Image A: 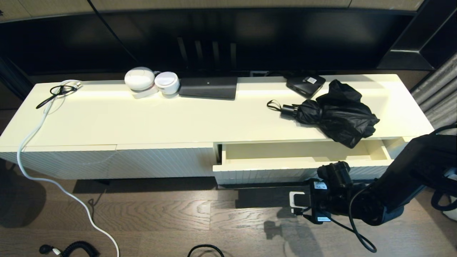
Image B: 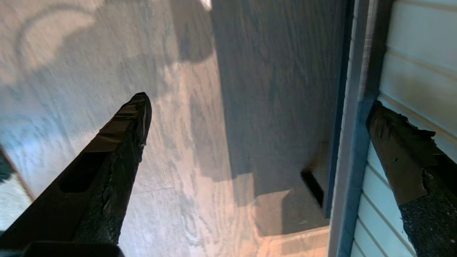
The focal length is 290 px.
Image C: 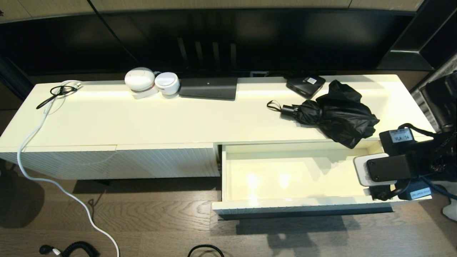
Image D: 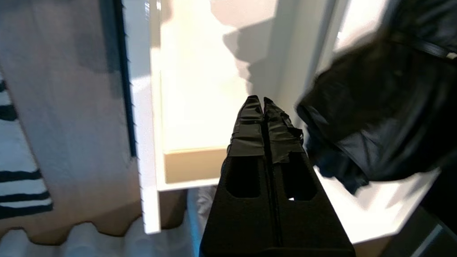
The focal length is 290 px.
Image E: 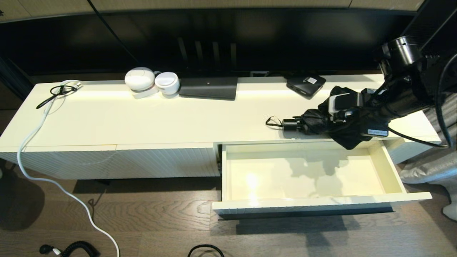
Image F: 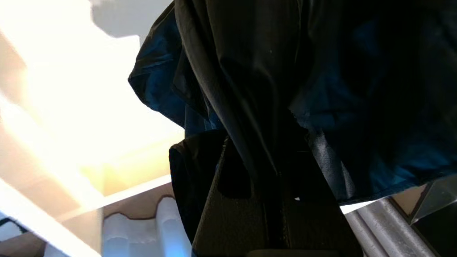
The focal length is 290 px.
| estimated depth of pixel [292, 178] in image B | 0.519 meters |
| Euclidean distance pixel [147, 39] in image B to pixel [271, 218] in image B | 0.393 meters |
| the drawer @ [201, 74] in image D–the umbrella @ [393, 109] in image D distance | 0.245 meters |
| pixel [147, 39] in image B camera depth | 0.364 meters |
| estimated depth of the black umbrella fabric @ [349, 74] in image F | 0.127 meters |
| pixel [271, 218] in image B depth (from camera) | 0.559 meters |
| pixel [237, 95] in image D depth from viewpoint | 0.436 meters |
